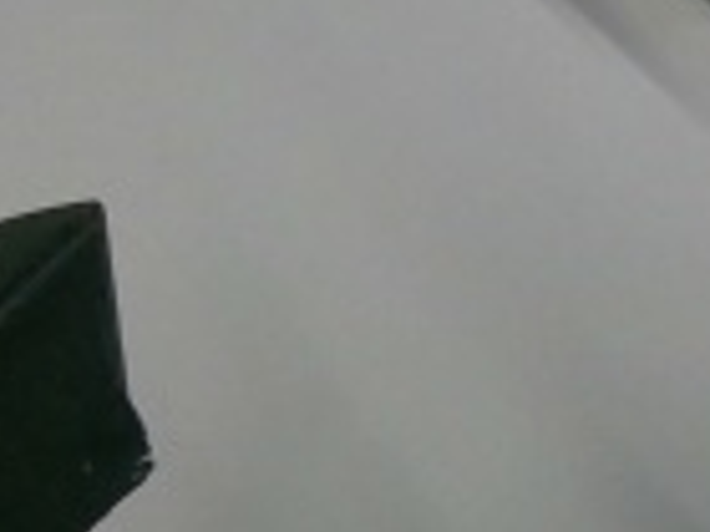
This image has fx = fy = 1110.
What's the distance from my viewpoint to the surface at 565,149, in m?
0.167
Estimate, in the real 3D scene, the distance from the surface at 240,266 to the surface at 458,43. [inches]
2.1
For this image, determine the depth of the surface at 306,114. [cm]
17.4
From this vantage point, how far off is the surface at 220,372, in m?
0.151
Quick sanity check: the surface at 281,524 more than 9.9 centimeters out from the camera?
Yes
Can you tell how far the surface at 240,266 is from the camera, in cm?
16.0
